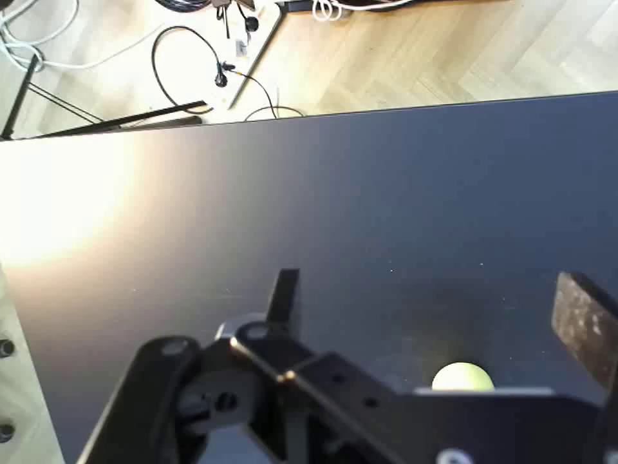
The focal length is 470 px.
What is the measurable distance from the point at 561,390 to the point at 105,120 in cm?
141.6

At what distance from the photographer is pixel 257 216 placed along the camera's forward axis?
0.650 meters

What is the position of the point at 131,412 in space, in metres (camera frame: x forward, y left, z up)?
(0.090, 0.033, -0.033)

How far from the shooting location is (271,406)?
0.114m

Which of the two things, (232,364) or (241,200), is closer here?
(232,364)

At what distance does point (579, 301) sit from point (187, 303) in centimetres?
63.1

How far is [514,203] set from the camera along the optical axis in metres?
0.591

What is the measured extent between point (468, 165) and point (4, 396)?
2087 mm

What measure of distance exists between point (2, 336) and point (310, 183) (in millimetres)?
1741

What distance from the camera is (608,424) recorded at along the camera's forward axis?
0.073m

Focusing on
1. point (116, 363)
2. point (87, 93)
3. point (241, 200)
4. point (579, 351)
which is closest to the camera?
point (579, 351)

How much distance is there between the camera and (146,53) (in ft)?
5.042

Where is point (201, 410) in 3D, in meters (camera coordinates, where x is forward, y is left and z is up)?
(0.112, 0.025, -0.042)

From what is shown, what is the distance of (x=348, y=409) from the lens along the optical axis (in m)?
0.082

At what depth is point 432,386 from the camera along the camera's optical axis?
0.689m

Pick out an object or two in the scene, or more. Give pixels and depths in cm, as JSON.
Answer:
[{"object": "mug", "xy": [463, 378], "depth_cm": 62.0}]

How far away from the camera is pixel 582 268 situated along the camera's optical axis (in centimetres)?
60.2

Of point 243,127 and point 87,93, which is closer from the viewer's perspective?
point 243,127
